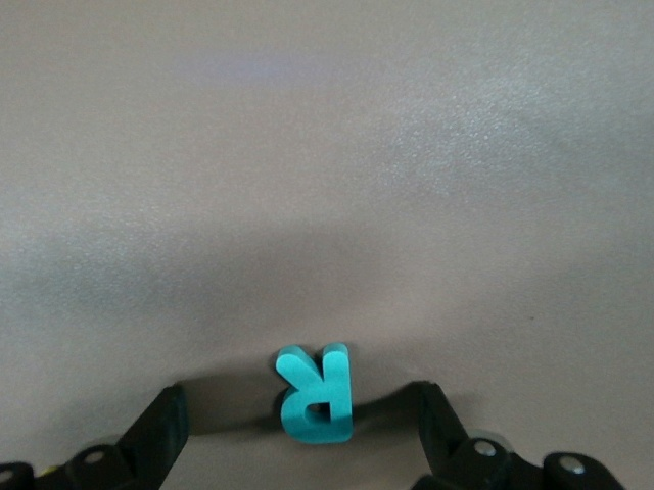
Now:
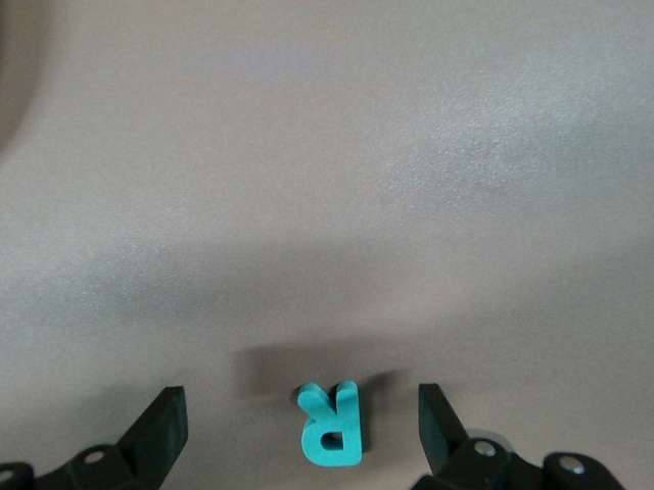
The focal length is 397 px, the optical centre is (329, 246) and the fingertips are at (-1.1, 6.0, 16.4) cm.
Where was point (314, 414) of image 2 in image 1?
[297, 381]
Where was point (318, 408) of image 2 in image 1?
[301, 374]
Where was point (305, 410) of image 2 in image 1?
[285, 377]
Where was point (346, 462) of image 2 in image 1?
[334, 438]
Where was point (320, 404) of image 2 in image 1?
[303, 370]
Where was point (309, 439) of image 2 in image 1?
[290, 411]
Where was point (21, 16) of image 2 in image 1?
out of view
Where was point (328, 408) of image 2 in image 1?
[313, 374]
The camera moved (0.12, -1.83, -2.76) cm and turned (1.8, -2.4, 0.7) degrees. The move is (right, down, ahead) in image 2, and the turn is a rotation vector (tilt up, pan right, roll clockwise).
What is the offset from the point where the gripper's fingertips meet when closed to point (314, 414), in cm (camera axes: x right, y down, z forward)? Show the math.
In image 1: (297, 381)
Lens distortion: small
With the camera's turn undone = (297, 381) rotated by (-1.8, 2.4, -0.7) degrees = (315, 395)
Shift in y = 395 - 414 = -19 px
Pixels from centre = 395 - 246 = 149 px
Depth = (focal length × move down - pixels from centre × move ahead) / shift = (397 × (-1.83) - 149 × (-2.76)) / (-19) = (-726.51 - (-411.24)) / (-19) = -315.27 / (-19) = 16.6 cm
Right of the camera = (x - centre x) × depth / focal length = (314 - 329) × 16.6 / 397 = -0.6 cm
Down from the camera = (y - centre y) × depth / focal length = (414 - 246) × 16.6 / 397 = 7.0 cm
Offset = (right, down, depth) - fingertips = (-0.6, 7.0, 16.6) - (-1.1, 6.0, 16.4) = (0.5, 1.0, 0.2) cm
Is that point where the fingertips would close? maybe
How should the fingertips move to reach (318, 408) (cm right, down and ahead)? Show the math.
In image 1: (301, 374)
Lens distortion: small
With the camera's turn undone = (301, 374) rotated by (-1.8, 2.4, -0.7) degrees = (319, 388)
Shift in y = 388 - 408 = -20 px
Pixels from centre = 388 - 246 = 142 px
Depth = (focal length × move down - pixels from centre × move ahead) / shift = (397 × (-1.83) - 142 × (-2.76)) / (-20) = (-726.51 - (-391.92)) / (-20) = -334.59 / (-20) = 16.7 cm
Right of the camera = (x - centre x) × depth / focal length = (318 - 329) × 16.7 / 397 = -0.5 cm
Down from the camera = (y - centre y) × depth / focal length = (408 - 246) × 16.7 / 397 = 6.8 cm
Offset = (right, down, depth) - fingertips = (-0.5, 6.8, 16.7) - (-1.1, 6.0, 16.4) = (0.6, 0.8, 0.3) cm
Is that point where the fingertips would close? yes
